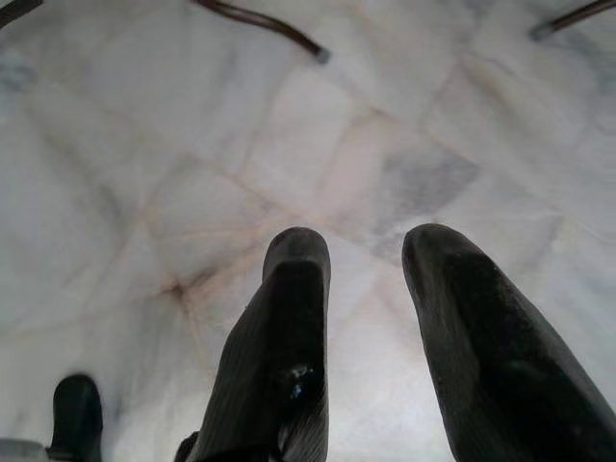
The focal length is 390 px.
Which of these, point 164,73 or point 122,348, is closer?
point 122,348

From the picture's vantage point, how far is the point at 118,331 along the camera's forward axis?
2.083ft

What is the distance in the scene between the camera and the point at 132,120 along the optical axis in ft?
2.426

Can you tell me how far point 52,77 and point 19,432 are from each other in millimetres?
673

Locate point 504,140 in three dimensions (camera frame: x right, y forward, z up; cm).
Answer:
(39.7, 78.2, 18.2)

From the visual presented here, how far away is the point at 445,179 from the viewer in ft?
2.350

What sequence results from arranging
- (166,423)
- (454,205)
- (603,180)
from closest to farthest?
(166,423) < (454,205) < (603,180)

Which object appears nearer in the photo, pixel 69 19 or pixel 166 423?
pixel 166 423

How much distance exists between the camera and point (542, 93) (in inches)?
32.59

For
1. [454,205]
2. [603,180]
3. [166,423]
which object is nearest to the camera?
[166,423]

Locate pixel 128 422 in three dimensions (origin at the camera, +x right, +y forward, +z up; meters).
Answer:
(-0.288, 0.616, -0.306)

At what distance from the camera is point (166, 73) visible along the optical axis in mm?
779

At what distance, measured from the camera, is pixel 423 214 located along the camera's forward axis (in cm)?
69.6

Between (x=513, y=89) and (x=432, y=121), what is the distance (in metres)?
0.224

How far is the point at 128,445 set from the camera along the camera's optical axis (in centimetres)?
61.2

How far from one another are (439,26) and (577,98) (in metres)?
0.339

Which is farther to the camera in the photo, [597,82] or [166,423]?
[597,82]

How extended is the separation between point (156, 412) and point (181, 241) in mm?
278

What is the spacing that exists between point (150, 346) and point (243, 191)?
0.300 meters

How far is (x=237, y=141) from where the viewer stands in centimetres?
69.8

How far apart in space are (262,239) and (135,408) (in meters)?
0.338

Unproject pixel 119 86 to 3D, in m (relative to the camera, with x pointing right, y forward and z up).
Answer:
(-0.387, 0.788, 0.294)

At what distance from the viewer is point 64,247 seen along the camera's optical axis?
0.651m
